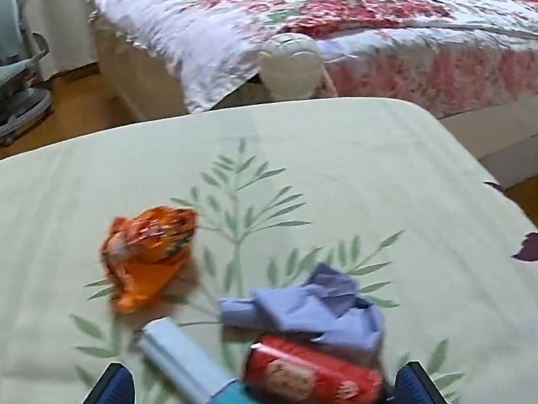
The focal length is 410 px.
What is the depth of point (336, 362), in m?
0.148
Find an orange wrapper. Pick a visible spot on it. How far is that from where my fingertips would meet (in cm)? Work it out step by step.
Where the fingertips would meet: at (265, 371), depth ≈ 13.1 cm
Orange wrapper: at (143, 250), depth ≈ 17.5 cm
Forward = object depth − fingertip depth = 17.5 − 13.1 = 4.4 cm
Right of the fingertips ≈ -5.3 cm
Down from the fingertips ≈ -4.1 cm
Distance = √(forward² + right² + down²) = √(4.4² + (-5.3)² + (-4.1)²) = 8.0 cm
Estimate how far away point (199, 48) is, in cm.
58.9
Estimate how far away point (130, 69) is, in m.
1.477
